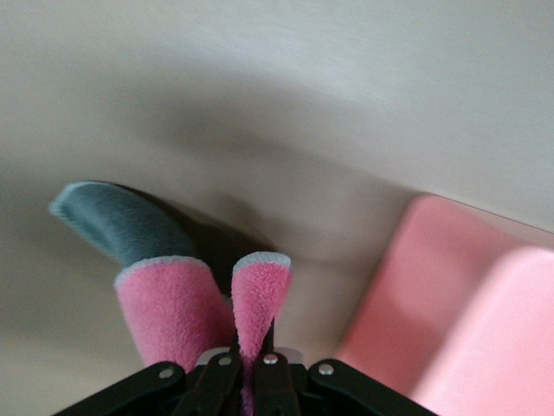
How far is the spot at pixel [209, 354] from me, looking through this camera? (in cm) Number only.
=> 13.4
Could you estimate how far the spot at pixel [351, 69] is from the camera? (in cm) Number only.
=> 20.1
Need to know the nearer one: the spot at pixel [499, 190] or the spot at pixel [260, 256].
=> spot at pixel [260, 256]
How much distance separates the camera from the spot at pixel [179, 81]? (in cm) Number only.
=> 19.9
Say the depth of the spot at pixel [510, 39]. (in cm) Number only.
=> 19.8
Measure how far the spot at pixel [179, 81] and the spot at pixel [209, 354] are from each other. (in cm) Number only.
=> 15.3
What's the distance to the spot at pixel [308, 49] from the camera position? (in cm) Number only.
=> 19.6
